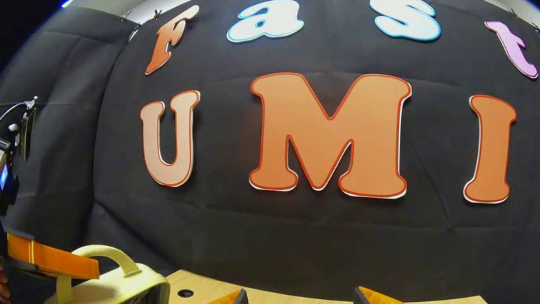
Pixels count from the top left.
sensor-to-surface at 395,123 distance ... 0.408 m
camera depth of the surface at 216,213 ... 0.558 m
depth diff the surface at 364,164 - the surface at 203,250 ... -0.163 m
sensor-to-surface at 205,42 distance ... 0.609 m
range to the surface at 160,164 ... 0.620 m
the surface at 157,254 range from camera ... 0.675 m
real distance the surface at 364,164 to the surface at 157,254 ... 0.766 m
